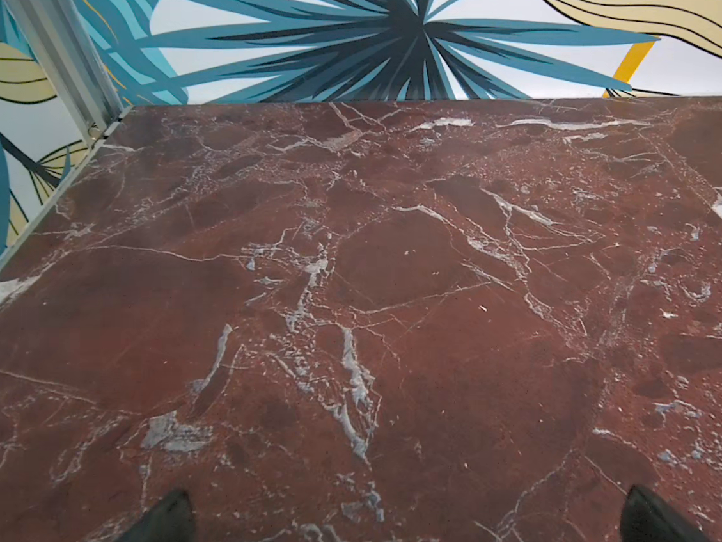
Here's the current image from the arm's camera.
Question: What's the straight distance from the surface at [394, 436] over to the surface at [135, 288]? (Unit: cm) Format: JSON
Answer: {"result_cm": 17.2}

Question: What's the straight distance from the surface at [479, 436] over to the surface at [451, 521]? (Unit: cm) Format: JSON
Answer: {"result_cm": 3.5}

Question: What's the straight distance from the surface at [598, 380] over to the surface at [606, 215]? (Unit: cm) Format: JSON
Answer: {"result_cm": 12.2}

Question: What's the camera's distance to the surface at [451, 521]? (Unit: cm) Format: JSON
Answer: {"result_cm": 17.1}

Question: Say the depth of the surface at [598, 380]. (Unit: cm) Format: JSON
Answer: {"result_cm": 20.1}

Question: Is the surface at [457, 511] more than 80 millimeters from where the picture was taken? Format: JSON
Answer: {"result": true}

